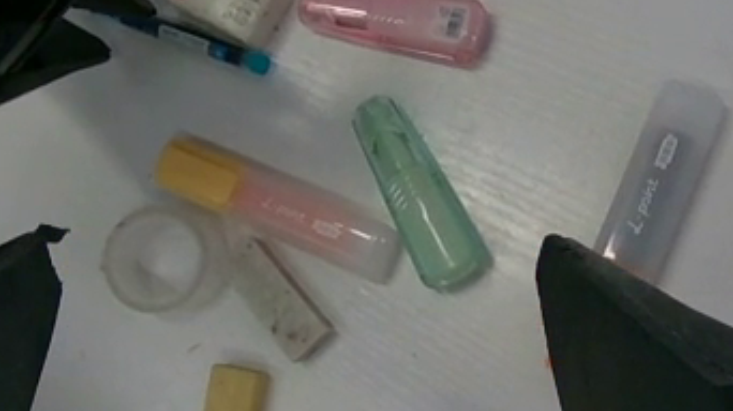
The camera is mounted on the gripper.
[INFO] range to the green marker at 423,195: 33.6cm
[INFO] range to the tan eraser: 34.4cm
[INFO] range to the orange-capped marker at 275,208: 35.7cm
[INFO] range to the pink marker at 395,22: 35.4cm
[INFO] range to the frosted stick: 30.1cm
